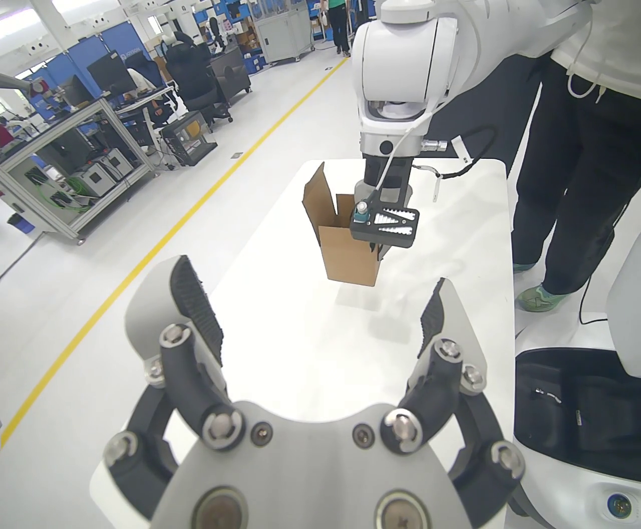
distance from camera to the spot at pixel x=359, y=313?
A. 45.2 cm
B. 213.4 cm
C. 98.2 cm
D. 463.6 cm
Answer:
A. 45.2 cm
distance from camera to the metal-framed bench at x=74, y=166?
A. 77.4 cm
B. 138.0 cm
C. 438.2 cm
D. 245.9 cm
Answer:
D. 245.9 cm
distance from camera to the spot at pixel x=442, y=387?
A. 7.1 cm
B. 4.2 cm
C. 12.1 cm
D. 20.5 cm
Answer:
A. 7.1 cm
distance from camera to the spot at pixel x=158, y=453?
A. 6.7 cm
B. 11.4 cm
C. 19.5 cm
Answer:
A. 6.7 cm
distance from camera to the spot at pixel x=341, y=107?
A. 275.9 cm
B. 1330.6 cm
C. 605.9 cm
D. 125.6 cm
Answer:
A. 275.9 cm
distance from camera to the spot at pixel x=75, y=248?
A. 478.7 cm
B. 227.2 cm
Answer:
B. 227.2 cm
